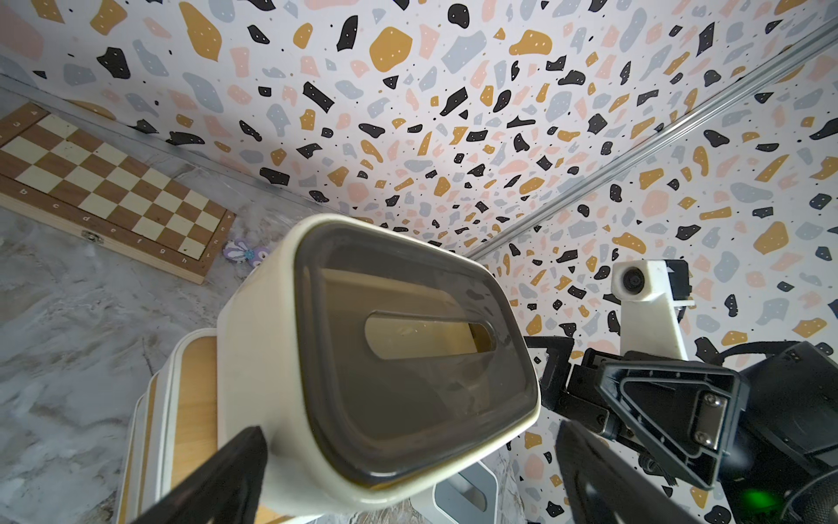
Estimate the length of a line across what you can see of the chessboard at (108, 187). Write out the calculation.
Actual size: about 12.3 cm
Opposite edges: (84, 237), (125, 153)
Size in pixels = sqrt((125 - 84)^2 + (237 - 153)^2) = 93 px
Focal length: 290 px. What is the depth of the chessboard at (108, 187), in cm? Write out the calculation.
Depth = focal length * actual size / size in pixels = 290 * 12.3 / 93 = 38.4 cm
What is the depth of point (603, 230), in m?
0.78
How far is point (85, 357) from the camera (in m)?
0.32
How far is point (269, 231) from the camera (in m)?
0.55
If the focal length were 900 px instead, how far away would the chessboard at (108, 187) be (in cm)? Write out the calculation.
Depth = focal length * actual size / size in pixels = 900 * 12.3 / 93 = 119.0 cm
